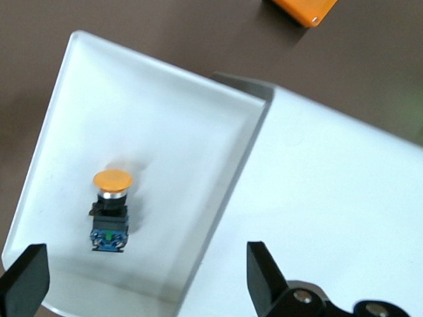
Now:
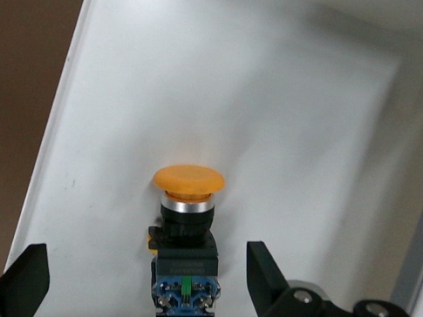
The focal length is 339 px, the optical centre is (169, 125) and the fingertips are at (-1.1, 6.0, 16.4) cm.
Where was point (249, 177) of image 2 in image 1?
[152, 179]
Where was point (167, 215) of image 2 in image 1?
[99, 198]
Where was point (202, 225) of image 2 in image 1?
[118, 204]
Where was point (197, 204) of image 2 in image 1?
[115, 194]
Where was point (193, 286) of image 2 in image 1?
[112, 235]
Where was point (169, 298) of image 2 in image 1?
[100, 241]
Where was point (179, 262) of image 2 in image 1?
[104, 223]
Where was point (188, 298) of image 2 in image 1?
[109, 241]
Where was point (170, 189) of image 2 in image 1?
[100, 186]
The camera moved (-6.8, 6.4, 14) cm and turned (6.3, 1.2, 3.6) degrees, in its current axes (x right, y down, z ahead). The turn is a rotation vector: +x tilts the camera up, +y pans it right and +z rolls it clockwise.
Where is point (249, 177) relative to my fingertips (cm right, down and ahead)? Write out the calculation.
In image 1: (152, 179)
Lens distortion: small
With the camera's turn undone = (152, 179) rotated by (-6.3, -1.2, -3.6) degrees = (149, 219)
Shift in x = 149 - 249 = -100 px
Pixels from centre = 149 - 169 = -20 px
Depth = (focal length * move right - pixels from centre * move ahead) / shift = (339 * (-6.8) - (-20) * 14) / (-100) = (-2305.2 - (-280)) / (-100) = -2025.2 / (-100) = 20.3 cm
Right of the camera = (x - centre x) * depth / focal length = (249 - 169) * 20.3 / 339 = 4.8 cm
Down from the camera = (y - centre y) * depth / focal length = (177 - 125) * 20.3 / 339 = 3.1 cm
From the fingertips = (right, down, depth) - fingertips = (4.8, 3.1, 20.3) - (-1.1, 6.0, 16.4) = (5.9, -2.9, 3.9) cm
If I closed now, would that point be between the fingertips? no
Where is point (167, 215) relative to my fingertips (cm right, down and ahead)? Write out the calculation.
In image 1: (99, 198)
Lens distortion: small
With the camera's turn undone = (99, 198) rotated by (-6.3, -1.2, -3.6) degrees = (95, 243)
Shift in x = 95 - 167 = -72 px
Pixels from centre = 95 - 169 = -74 px
Depth = (focal length * move right - pixels from centre * move ahead) / shift = (339 * (-6.8) - (-74) * 14) / (-72) = (-2305.2 - (-1036)) / (-72) = -1269.2 / (-72) = 17.6 cm
Right of the camera = (x - centre x) * depth / focal length = (167 - 169) * 17.6 / 339 = -0.1 cm
Down from the camera = (y - centre y) * depth / focal length = (215 - 125) * 17.6 / 339 = 4.7 cm
From the fingertips = (right, down, depth) - fingertips = (-0.1, 4.7, 17.6) - (-1.1, 6.0, 16.4) = (1.0, -1.3, 1.2) cm
If I closed now, would that point be between the fingertips? maybe
